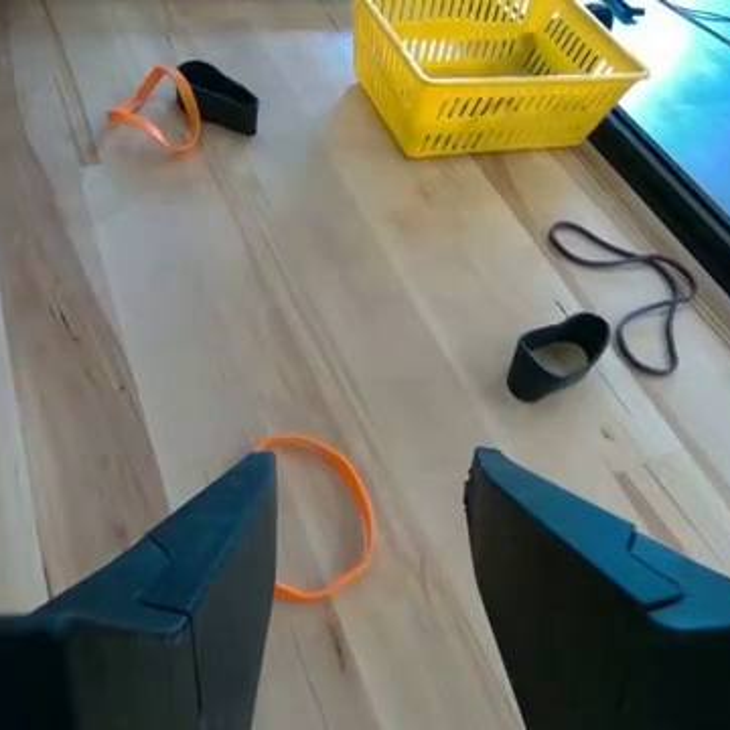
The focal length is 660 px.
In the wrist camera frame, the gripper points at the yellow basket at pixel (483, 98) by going up.
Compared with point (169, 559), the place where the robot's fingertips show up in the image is higher.
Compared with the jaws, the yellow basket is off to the right.
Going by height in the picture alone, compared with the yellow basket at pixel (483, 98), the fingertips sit lower.
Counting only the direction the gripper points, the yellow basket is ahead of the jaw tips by 28.4 centimeters.
